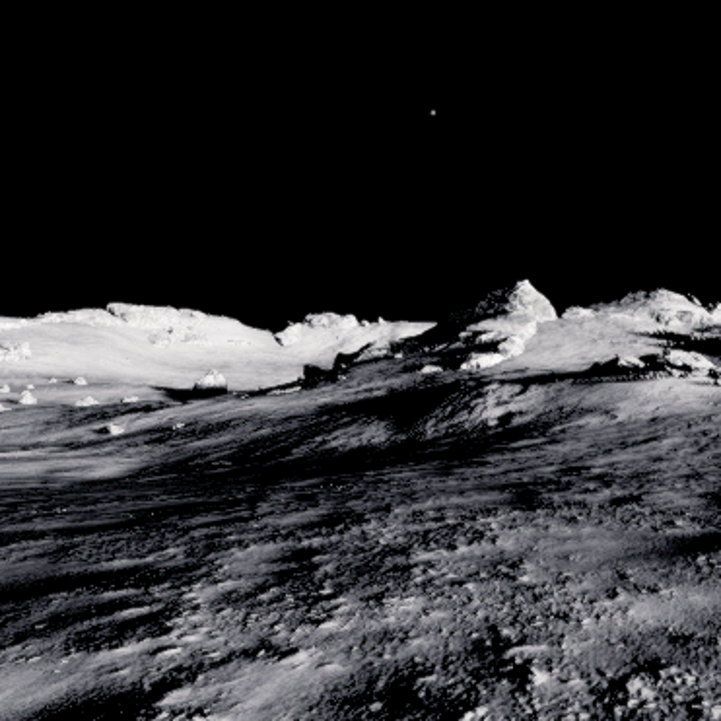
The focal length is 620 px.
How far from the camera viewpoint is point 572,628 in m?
2.64

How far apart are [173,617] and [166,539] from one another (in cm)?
229

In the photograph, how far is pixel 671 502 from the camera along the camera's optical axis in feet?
20.3

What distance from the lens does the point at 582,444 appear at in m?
15.4

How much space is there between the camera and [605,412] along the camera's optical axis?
845 inches

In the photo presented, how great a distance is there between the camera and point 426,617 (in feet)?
9.56

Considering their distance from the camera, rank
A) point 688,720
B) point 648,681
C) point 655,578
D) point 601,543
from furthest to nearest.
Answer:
point 601,543 > point 655,578 > point 648,681 > point 688,720

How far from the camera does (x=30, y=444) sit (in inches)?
1503

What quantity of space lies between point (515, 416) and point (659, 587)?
2176cm

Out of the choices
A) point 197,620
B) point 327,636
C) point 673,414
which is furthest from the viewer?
point 673,414

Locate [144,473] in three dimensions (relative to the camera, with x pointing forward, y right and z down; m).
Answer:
(22.99, -7.21, 3.99)

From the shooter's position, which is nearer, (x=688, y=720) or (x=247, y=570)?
(x=688, y=720)

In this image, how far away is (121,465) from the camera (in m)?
25.2

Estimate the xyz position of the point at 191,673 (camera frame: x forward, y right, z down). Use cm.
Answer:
(245, -61, 119)

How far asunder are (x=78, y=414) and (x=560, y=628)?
1908 inches

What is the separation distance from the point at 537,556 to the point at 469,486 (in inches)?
173

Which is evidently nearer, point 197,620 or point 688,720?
point 688,720

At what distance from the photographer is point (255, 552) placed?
453cm

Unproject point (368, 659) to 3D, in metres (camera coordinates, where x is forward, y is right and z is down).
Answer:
(2.46, 0.05, 1.19)

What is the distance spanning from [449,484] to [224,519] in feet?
11.8

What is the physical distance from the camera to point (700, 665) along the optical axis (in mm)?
2173

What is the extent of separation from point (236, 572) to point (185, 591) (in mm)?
441

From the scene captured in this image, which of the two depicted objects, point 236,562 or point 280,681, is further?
point 236,562
